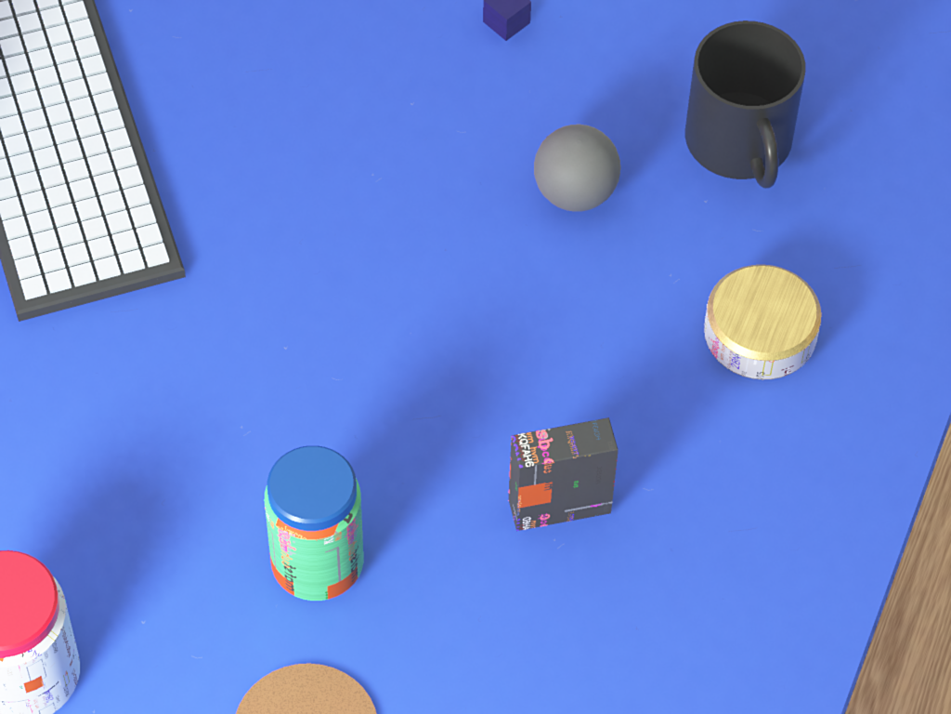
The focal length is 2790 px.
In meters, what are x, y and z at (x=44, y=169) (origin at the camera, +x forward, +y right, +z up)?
(2.155, -0.333, 0.144)

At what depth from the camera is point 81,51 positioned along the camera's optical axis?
2216 millimetres

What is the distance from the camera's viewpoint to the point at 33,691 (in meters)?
1.885

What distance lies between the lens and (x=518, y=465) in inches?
76.26

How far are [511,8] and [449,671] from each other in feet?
1.878

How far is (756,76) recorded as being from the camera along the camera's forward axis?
7.214 feet

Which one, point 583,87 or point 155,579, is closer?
point 155,579

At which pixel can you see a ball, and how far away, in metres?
(577, 167), 2.109 metres

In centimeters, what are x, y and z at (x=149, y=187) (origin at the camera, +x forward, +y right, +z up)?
(215.1, -25.1, 13.1)

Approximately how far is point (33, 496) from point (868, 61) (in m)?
0.753

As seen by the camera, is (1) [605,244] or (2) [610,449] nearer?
(2) [610,449]

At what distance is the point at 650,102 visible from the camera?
221.8 centimetres

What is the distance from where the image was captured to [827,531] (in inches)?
79.36

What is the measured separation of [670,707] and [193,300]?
0.483 meters

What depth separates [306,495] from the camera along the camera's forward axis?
74.49 inches

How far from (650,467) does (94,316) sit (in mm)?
435

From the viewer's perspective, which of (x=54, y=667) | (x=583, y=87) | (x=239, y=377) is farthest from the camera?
(x=583, y=87)

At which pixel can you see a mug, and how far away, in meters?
(745,80), 2.206 meters

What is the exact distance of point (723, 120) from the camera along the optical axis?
2123mm
